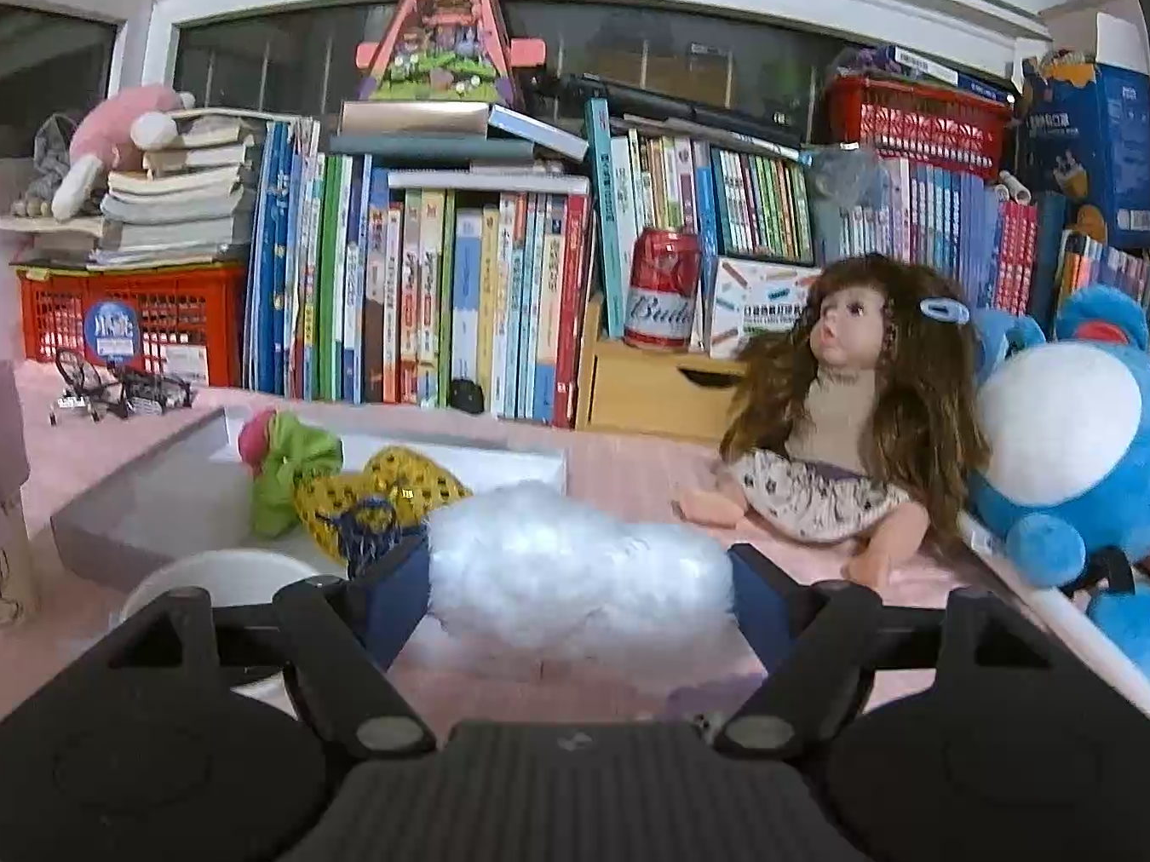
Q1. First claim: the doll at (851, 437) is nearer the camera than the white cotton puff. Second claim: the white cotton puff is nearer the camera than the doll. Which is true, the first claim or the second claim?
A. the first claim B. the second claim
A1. B

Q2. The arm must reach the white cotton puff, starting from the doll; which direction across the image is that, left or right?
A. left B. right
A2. A

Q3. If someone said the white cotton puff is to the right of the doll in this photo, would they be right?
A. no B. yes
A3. A

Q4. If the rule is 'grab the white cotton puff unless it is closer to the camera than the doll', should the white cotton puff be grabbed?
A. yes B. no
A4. B

